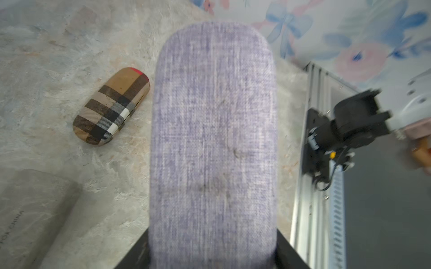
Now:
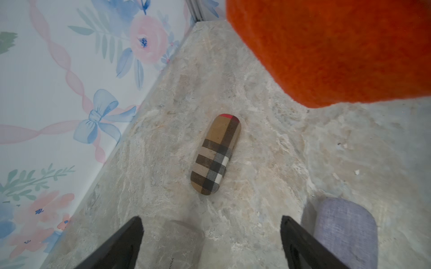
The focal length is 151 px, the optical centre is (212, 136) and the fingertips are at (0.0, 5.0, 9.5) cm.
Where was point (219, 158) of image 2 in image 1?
[117, 108]
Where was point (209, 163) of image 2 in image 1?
[104, 110]
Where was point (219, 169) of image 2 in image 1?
[116, 119]
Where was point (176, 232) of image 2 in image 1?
[35, 180]
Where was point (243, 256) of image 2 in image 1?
[126, 204]
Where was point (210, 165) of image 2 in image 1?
[104, 113]
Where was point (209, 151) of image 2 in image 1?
[106, 99]
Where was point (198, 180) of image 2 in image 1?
[84, 126]
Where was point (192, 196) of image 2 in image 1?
[71, 146]
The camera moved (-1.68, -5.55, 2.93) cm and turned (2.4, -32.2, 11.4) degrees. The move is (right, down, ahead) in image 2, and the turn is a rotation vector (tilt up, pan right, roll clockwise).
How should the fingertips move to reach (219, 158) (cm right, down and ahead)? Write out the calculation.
Same point in image 1: (117, 108)
Lens distortion: small, but non-square pixels can throw off triangulation
Depth ≈ 28.8 cm
Right of the camera ≈ 1.3 cm
Down from the camera ≈ 3.8 cm
From the fingertips = (right, down, depth) - fingertips = (1.3, 3.8, 28.8) - (0.0, 5.0, 9.5) = (1.3, -1.2, 19.3) cm
Would the fingertips close on that exact spot? no
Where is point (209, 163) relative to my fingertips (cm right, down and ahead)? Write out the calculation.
Same point in image 1: (104, 110)
Lens distortion: small, but non-square pixels can throw off triangulation
Depth ≈ 28.7 cm
Right of the camera ≈ -0.6 cm
Down from the camera ≈ 4.7 cm
From the fingertips = (right, down, depth) - fingertips = (-0.6, 4.7, 28.7) - (0.0, 5.0, 9.5) = (-0.6, -0.3, 19.2) cm
Would the fingertips close on that exact spot? no
